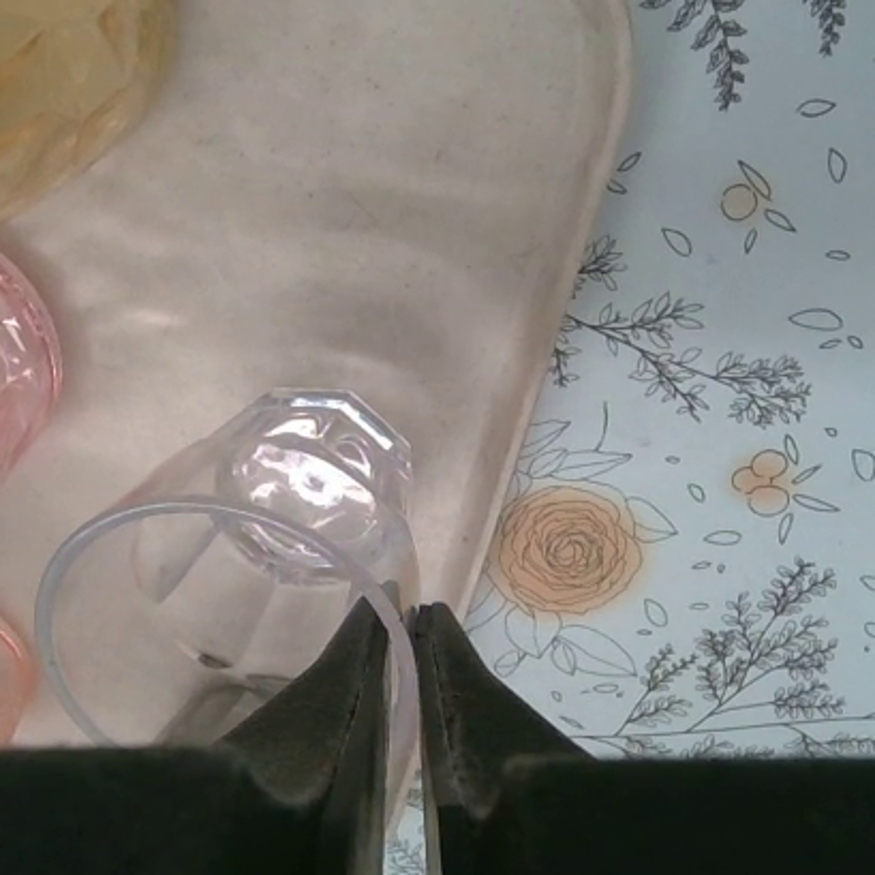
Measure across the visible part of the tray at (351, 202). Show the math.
Physical size ≈ 12.7 cm
Edge pixels: (18, 259), (546, 356)
Size in pixels = √((546 − 18)² + (356 − 259)²) = 537 px
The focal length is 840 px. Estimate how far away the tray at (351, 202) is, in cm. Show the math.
Distance = focal length × physical size ÷ size in pixels = 840 × 12.7 ÷ 537 = 19.9 cm
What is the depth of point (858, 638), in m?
0.221
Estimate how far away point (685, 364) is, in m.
0.194
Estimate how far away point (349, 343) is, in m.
0.198
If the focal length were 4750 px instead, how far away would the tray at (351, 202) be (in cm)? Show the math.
Distance = focal length × physical size ÷ size in pixels = 4750 × 12.7 ÷ 537 = 112.3 cm
